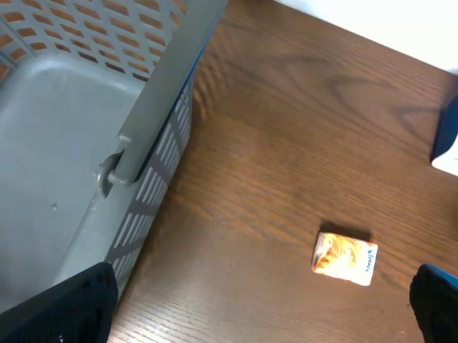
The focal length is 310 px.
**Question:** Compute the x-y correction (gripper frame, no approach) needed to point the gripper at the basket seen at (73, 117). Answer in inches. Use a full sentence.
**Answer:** The sideways and vertical offset from the gripper's axis to the basket seen at (73, 117) is 9.6 inches left and 1.6 inches down.

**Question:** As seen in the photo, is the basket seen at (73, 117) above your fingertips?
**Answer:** Yes.

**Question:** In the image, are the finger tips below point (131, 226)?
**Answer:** Yes.

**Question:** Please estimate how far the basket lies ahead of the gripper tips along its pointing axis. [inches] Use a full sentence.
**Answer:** In the gripper's forward direction, the gap from the tips to the basket measures 12.5 inches.

